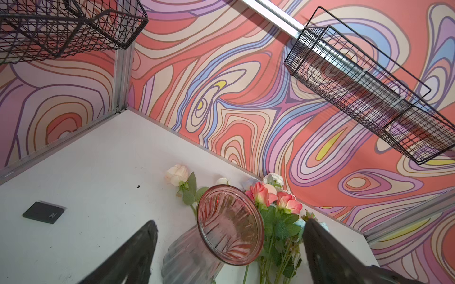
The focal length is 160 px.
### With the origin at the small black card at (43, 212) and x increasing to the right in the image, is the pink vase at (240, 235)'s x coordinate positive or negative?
Positive.

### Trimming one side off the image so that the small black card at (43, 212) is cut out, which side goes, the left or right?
Left.

